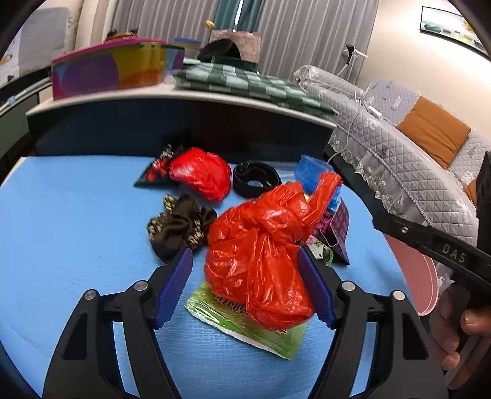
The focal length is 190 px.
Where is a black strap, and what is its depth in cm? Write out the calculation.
Location: (246, 172)
Edge pixels: (233, 179), (280, 179)
Span in the image = 280 - 233 = 47 px
Actual span ≈ 6.0 cm
Distance = focal length · actual span / span in the image = 190 · 6.0 / 47 = 24.3 cm
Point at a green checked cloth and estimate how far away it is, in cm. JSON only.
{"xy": [205, 76], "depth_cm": 21.4}
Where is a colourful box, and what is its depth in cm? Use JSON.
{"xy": [125, 63], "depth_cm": 17.9}
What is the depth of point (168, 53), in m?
0.23
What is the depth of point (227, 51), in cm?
47.7
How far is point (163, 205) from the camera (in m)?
0.20
